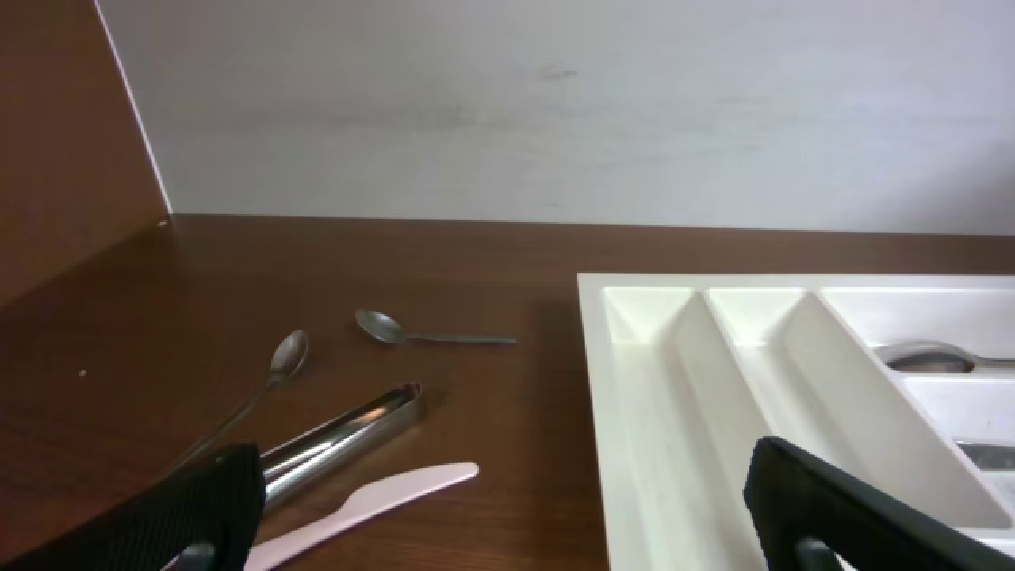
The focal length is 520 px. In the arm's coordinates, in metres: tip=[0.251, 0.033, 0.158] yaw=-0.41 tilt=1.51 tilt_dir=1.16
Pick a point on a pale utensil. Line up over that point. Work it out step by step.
Pale utensil: pixel (389, 492)
Going straight down, the gripper lands: below the picture
Error right in the picture ~ -0.071 m
Error up in the picture ~ 0.130 m
Picture right, in the arm's axes = (cos(yaw), sin(yaw)) = (cos(-0.41), sin(-0.41)) = (0.917, -0.399)
Picture up, in the arm's axes = (-sin(yaw), cos(yaw)) = (0.399, 0.917)
Move = error right * picture right + error up * picture up = -0.071 * (0.917, -0.399) + 0.130 * (0.399, 0.917) = (-0.013, 0.148) m
New position = tip + move = (0.251, 0.033) + (-0.013, 0.148) = (0.238, 0.181) m
Distance to move = sqrt((-0.013)**2 + 0.148**2) = 0.149 m
Lined up already (within 0.02 m)? 0.149 >= 0.02, so no
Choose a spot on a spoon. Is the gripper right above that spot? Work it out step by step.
Spoon: pixel (375, 322)
Going straight down, the gripper lands: below the picture
Error right in the picture ~ -0.113 m
Error up in the picture ~ 0.286 m
Picture right, in the arm's axes = (cos(yaw), sin(yaw)) = (cos(-0.41), sin(-0.41)) = (0.917, -0.399)
Picture up, in the arm's axes = (-sin(yaw), cos(yaw)) = (0.399, 0.917)
Move = error right * picture right + error up * picture up = -0.113 * (0.917, -0.399) + 0.286 * (0.399, 0.917) = (0.010, 0.307) m
New position = tip + move = (0.251, 0.033) + (0.010, 0.307) = (0.261, 0.340) m
Distance to move = sqrt(0.010**2 + 0.307**2) = 0.307 m
Lined up (within 0.02 m)? 0.307 >= 0.02, so no
